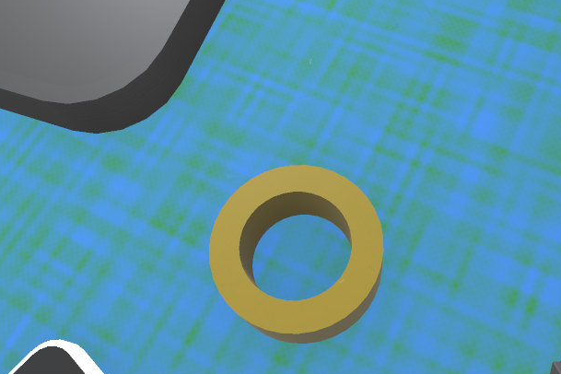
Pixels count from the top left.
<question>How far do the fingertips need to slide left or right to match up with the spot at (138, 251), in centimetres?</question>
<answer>4.8 left</answer>
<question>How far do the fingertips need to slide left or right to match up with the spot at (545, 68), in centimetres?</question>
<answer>9.0 right</answer>
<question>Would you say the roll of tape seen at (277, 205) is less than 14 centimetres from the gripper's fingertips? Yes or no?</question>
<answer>yes</answer>
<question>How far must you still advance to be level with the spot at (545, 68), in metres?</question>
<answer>0.111</answer>
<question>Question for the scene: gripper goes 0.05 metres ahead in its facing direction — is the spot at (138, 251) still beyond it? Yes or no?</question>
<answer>yes</answer>
